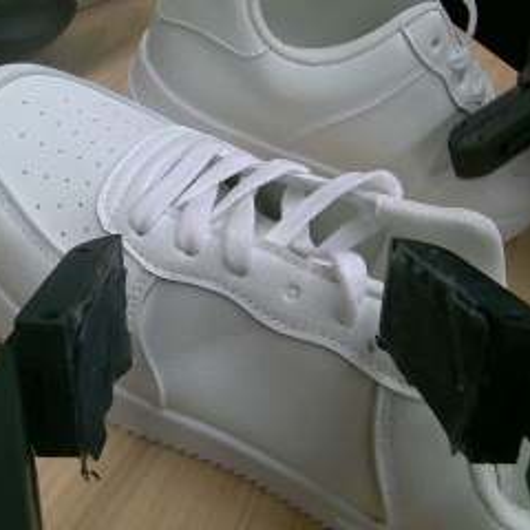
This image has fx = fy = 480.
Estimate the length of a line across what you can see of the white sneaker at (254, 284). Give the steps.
Real size ≈ 10.6 cm
Edges: (180, 447), (306, 173)
Size in the image = sqrt((306 - 180)^2 + (447 - 173)^2) = 302 px
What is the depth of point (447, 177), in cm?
23.8
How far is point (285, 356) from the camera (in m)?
0.137
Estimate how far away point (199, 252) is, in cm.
14.0
